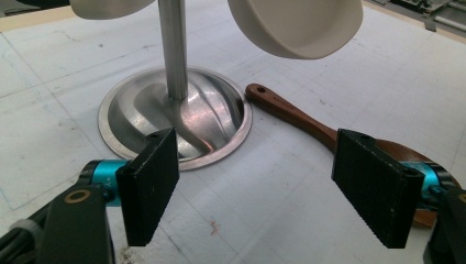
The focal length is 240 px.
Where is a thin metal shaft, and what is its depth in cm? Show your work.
Position in the image: (174, 68)
Edge pixels: (164, 50), (184, 49)
Size in pixels = sqrt((184 - 164)^2 + (50 - 49)^2) = 20 px
True size: about 1.6 cm
Depth = focal length * true size / size in pixels = 240 * 1.6 / 20 = 19.2 cm
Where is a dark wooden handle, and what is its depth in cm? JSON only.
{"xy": [267, 100], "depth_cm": 24.7}
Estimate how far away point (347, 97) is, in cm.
29.0
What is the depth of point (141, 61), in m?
0.29
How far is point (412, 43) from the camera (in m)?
0.42
